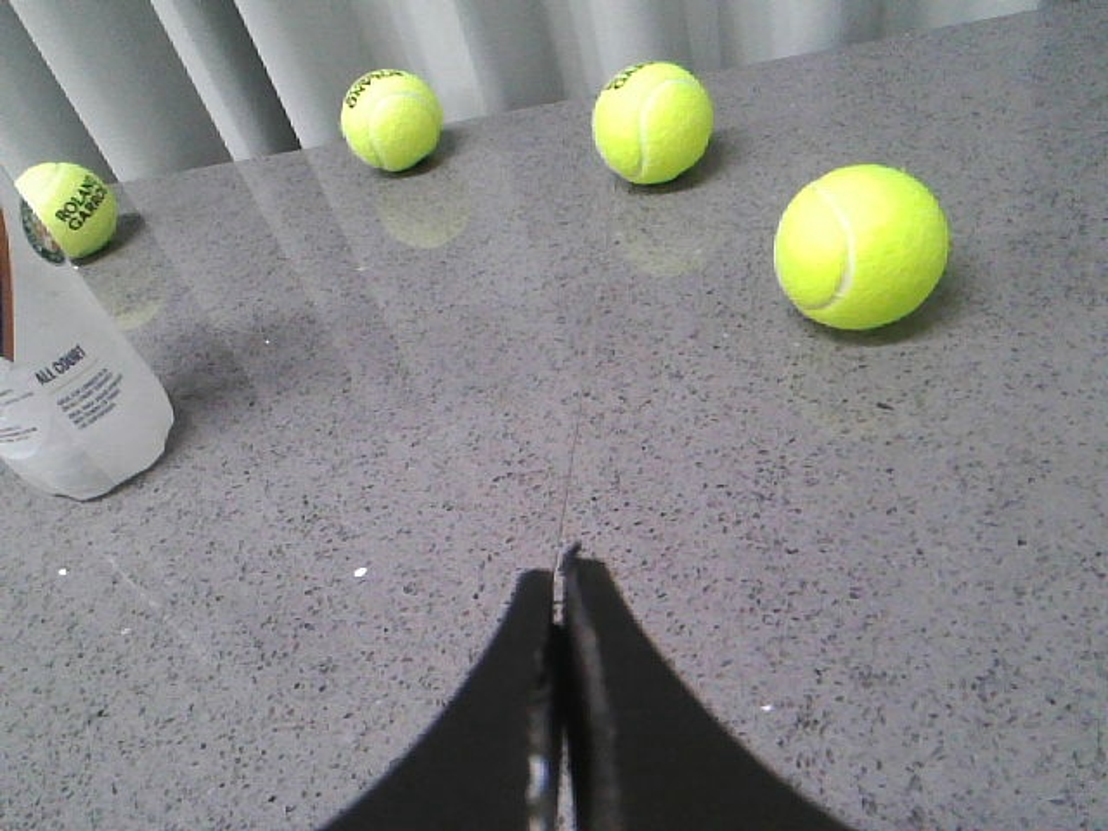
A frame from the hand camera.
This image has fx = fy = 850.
Planning a pinch grasp on the yellow-green Wilson ball at column 390, row 120: how wide is it? 67 mm.
When you look at this picture and think about how far things are from the camera, which would you say is nearer, the yellow-green Wilson ball at column 390, row 120 or the tennis ball at column 863, row 238? The tennis ball.
